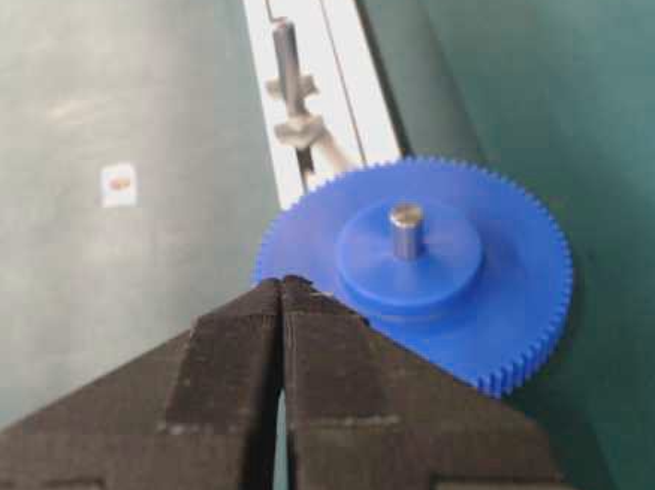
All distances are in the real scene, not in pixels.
Prompt: Work out how far pixel (307, 206) is from pixel (33, 323).
Response: ~14.1 cm

Prompt: From where this photo was taken, how far away is pixel (307, 206)?
Response: ~40.2 cm

Prompt: Report the depth value at pixel (492, 38).
Response: ~54.4 cm

Prompt: Of pixel (157, 50) and pixel (187, 259), which lies nearer to the camera?
Response: pixel (187, 259)

Prompt: Tell me how far it is between pixel (492, 38) and pixel (244, 165).
Response: ~16.0 cm

Prompt: Looking at this photo, is pixel (33, 323) or pixel (560, 45) farther from where the picture was taken?
Response: pixel (560, 45)

Prompt: i need the depth for pixel (244, 165)
Response: ~49.6 cm

